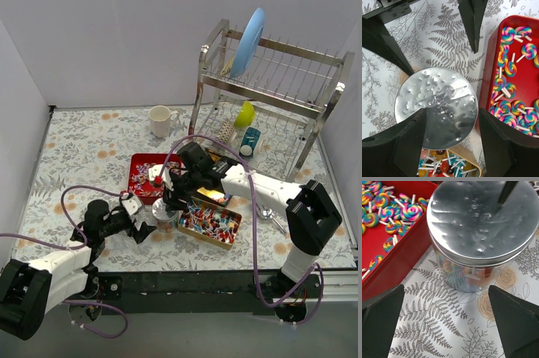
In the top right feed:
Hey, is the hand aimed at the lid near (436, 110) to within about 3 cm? Yes.
